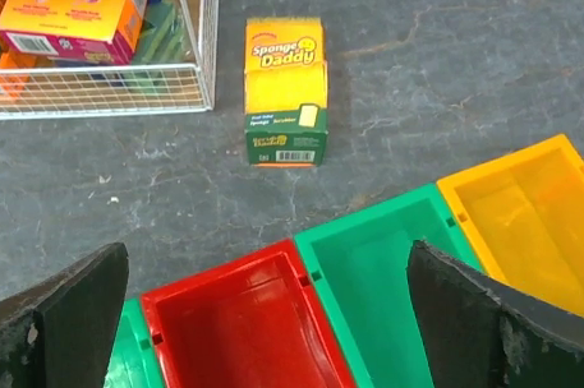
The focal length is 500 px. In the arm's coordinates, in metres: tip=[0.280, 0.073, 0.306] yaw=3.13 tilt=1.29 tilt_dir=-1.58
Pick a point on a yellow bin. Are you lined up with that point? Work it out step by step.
Yellow bin: at (539, 222)
Going straight down, the gripper lands at: (278, 355)
Error right in the image ≈ 0.241 m
Error up in the image ≈ 0.111 m
Image right, in the arm's axes = (cos(yaw), sin(yaw)) = (cos(3.13), sin(3.13)) = (-1.000, 0.012)
Image up, in the arm's axes = (-sin(yaw), cos(yaw)) = (-0.012, -1.000)
Move = error right × image right + error up × image up = 0.241 × (-1.000, 0.012) + 0.111 × (-0.012, -1.000) = (-0.242, -0.108) m
Goal = tip + move = (0.280, 0.073) + (-0.242, -0.108) = (0.038, -0.035) m
Length of the move = √((-0.242)² + (-0.108)²) = 0.265 m
Lined up (within 0.02 m)? 0.265 ≥ 0.02, so no
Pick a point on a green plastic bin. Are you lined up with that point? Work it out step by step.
Green plastic bin: at (355, 254)
Going straight down, the gripper lands at: (278, 355)
Error right in the image ≈ 0.071 m
Error up in the image ≈ 0.086 m
Image right, in the arm's axes = (cos(yaw), sin(yaw)) = (cos(3.13), sin(3.13)) = (-1.000, 0.012)
Image up, in the arm's axes = (-sin(yaw), cos(yaw)) = (-0.012, -1.000)
Move = error right × image right + error up × image up = 0.071 × (-1.000, 0.012) + 0.086 × (-0.012, -1.000) = (-0.072, -0.085) m
Goal = tip + move = (0.280, 0.073) + (-0.072, -0.085) = (0.208, -0.012) m
Length of the move = √((-0.072)² + (-0.085)²) = 0.111 m
Lined up (within 0.02 m)? 0.111 ≥ 0.02, so no
